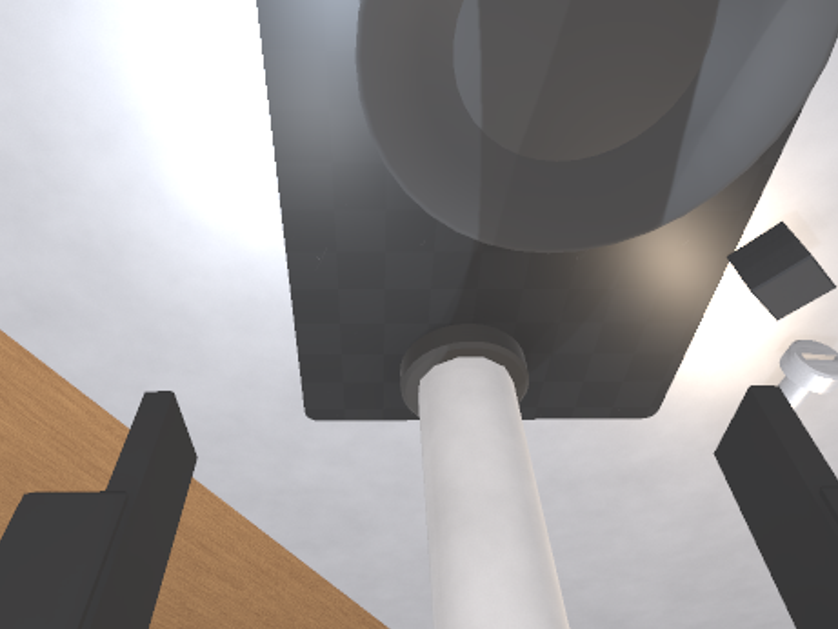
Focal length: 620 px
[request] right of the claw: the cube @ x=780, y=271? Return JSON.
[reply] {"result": true}
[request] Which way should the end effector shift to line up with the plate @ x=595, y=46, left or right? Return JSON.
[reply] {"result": "right"}
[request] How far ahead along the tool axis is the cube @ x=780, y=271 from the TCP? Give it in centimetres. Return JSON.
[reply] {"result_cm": 21.3}
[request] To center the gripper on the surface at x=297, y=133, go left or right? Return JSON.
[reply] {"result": "left"}
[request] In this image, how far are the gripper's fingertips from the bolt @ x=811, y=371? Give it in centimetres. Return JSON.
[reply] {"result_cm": 40.9}
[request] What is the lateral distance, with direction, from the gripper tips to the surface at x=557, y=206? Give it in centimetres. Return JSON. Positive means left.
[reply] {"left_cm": -8.0}
